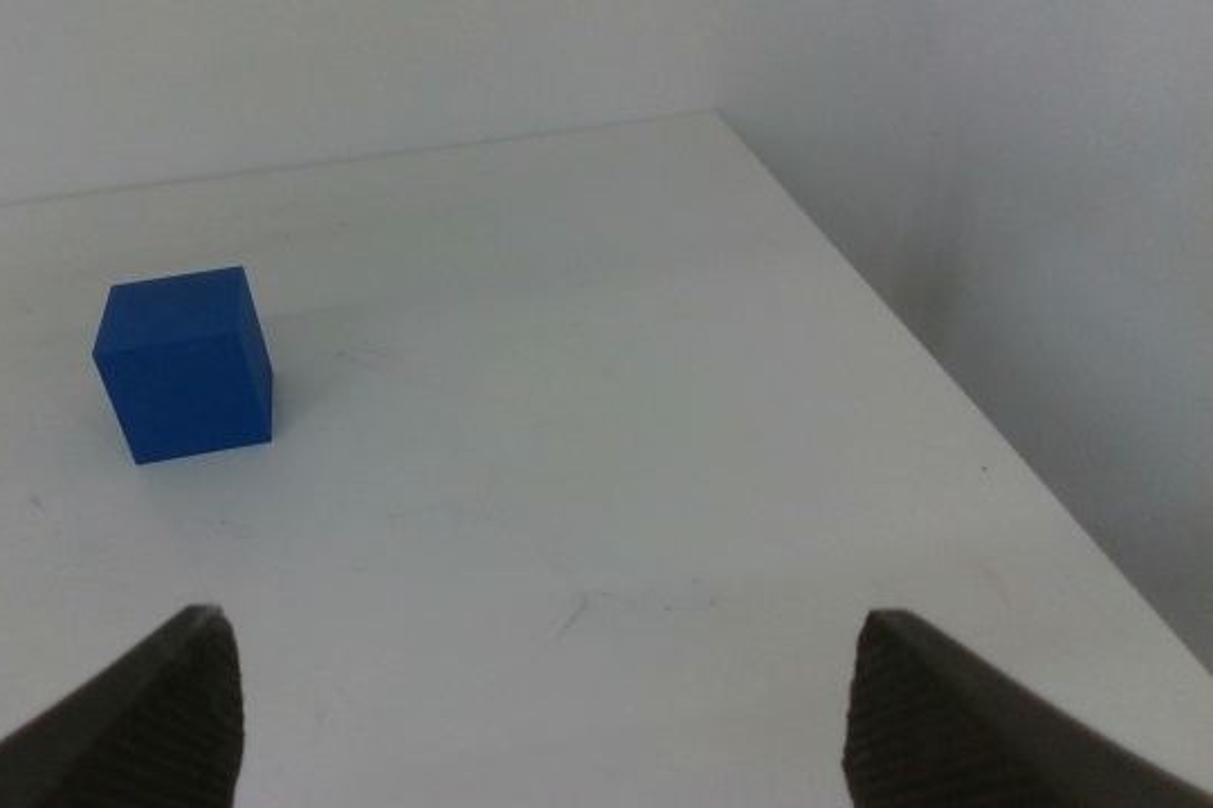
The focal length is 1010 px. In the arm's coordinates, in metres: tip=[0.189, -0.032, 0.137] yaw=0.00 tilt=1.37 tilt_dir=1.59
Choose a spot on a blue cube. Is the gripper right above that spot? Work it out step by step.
Blue cube: pixel (180, 362)
Going straight down, the gripper lands: below the image
Gap right in the image ≈ -0.126 m
Gap up in the image ≈ 0.230 m
Image right, in the arm's axes = (cos(yaw), sin(yaw)) = (cos(0.00), sin(0.00)) = (1.000, 0.000)
Image up, in the arm's axes = (-sin(yaw), cos(yaw)) = (0.000, 1.000)
Move = gap right × image right + gap up × image up = -0.126 × (1.000, 0.000) + 0.230 × (0.000, 1.000) = (-0.126, 0.230) m
New position = tip + move = (0.189, -0.032) + (-0.126, 0.230) = (0.063, 0.198) m
Distance to move = √((-0.126)² + 0.230²) = 0.262 m
Lined up (within 0.02 m)? 0.262 ≥ 0.02, so no
